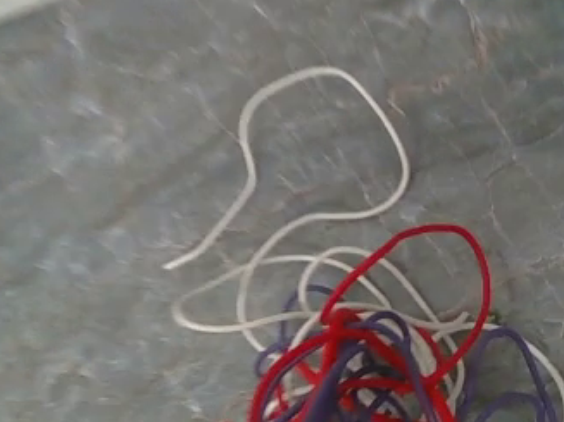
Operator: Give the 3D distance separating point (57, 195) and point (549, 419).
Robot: About 194mm
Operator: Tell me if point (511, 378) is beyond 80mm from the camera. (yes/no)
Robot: Yes
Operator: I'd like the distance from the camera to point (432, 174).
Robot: About 199mm
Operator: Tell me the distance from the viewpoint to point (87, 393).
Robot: About 248mm
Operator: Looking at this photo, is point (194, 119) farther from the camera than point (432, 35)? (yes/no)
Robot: Yes
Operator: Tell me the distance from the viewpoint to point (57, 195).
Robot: About 270mm
